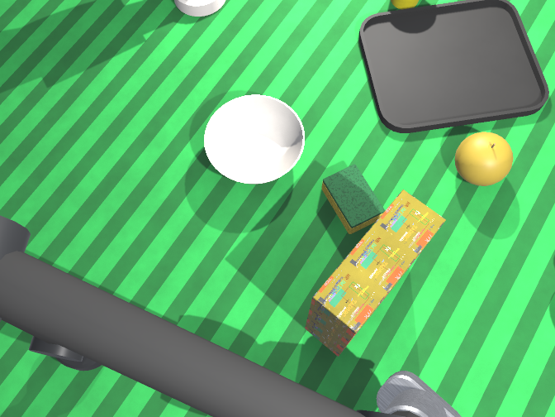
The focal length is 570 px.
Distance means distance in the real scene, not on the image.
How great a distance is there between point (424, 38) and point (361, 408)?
0.63m

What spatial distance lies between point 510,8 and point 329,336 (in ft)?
2.23

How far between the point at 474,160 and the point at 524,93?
206 millimetres

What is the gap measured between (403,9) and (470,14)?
12.1cm

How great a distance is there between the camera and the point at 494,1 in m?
1.03

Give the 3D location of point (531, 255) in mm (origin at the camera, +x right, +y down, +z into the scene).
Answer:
(377, 69, 864)

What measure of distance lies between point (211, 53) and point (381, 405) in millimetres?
660

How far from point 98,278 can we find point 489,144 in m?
0.62

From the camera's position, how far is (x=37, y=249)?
866mm

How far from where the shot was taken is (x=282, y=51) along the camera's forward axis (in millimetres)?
1004

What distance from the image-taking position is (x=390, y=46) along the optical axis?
3.289ft

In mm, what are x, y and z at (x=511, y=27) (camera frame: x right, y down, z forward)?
(409, -316, 1016)

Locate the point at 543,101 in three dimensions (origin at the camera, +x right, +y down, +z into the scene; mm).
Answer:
(430, -174, 943)

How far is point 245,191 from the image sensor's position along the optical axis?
90.3cm

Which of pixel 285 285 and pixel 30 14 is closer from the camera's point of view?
pixel 285 285

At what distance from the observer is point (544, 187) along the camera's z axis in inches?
35.62

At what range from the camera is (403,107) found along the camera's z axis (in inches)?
37.66

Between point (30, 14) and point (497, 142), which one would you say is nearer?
point (497, 142)

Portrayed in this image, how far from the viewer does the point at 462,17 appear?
1.02 m

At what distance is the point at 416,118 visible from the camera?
948 millimetres
